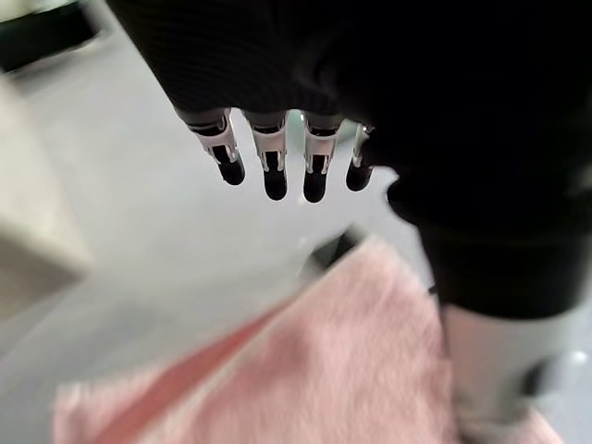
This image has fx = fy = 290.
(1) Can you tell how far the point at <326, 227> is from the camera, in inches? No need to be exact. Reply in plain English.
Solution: The point at <326, 227> has a depth from the camera of 14 in.
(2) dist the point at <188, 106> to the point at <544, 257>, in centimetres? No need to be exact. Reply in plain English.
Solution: Going straight from the point at <188, 106> to the point at <544, 257> covers 11 cm.
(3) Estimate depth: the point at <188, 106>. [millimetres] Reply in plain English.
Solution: Seen from the camera, the point at <188, 106> lies at a depth of 93 mm.
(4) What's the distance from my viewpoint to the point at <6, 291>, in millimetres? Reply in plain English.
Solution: The point at <6, 291> appears at a camera distance of 256 mm.
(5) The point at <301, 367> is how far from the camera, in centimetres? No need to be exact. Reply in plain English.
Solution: The estimated depth of the point at <301, 367> from the camera is 26 cm.
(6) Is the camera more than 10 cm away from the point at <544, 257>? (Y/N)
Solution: N
